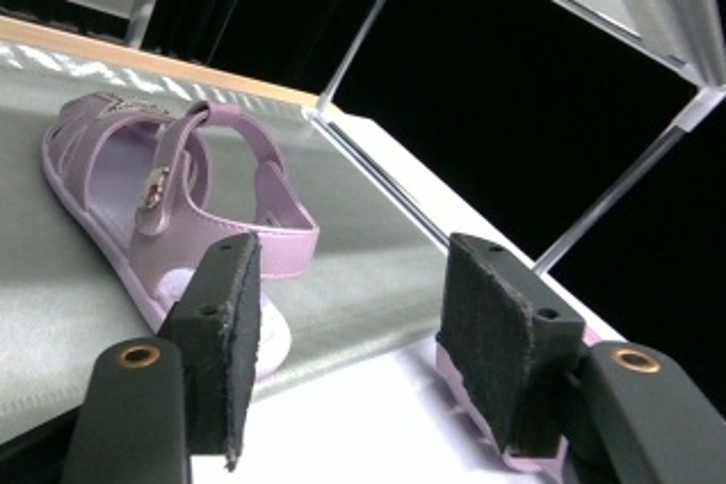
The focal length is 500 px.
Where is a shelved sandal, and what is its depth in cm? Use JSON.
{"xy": [126, 167], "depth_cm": 24.1}
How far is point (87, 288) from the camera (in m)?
0.191
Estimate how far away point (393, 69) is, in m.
1.410
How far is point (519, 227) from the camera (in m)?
1.187
